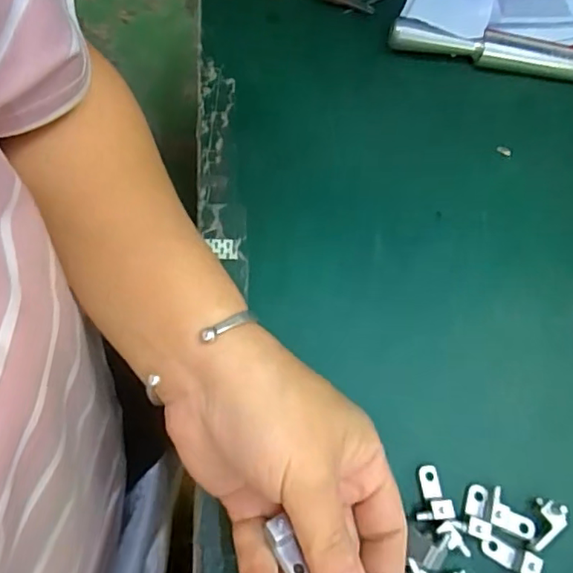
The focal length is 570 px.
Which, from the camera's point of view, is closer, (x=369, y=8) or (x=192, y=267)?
(x=192, y=267)

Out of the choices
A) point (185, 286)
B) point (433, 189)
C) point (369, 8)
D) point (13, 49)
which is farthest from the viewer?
point (369, 8)

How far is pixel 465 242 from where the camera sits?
0.35 metres

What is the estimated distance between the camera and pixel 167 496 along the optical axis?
0.47m

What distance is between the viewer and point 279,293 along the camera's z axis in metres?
0.33

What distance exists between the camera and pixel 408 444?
308 mm

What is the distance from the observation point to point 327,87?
1.267 feet

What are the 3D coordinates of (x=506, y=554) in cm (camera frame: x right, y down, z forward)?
(9.9, 12.0, 29.6)

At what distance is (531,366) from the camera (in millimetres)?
333

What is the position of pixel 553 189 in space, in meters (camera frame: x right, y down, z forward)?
(0.164, -0.063, 0.369)

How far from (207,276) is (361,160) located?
0.17 metres

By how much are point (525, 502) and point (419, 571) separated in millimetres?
65

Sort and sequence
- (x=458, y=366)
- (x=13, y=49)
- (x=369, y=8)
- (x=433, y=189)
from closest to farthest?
(x=13, y=49)
(x=458, y=366)
(x=433, y=189)
(x=369, y=8)

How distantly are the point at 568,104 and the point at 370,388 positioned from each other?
0.779 feet

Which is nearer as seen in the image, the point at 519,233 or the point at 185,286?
the point at 185,286

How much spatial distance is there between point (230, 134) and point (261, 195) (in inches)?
1.92

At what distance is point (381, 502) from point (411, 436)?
2.59 inches

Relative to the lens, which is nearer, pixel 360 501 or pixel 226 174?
pixel 360 501

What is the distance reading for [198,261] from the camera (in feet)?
0.81

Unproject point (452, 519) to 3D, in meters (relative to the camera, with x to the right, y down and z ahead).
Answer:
(0.074, 0.104, 0.291)

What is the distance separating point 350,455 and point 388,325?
0.10m

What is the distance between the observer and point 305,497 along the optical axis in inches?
8.74

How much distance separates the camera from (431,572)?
282 millimetres
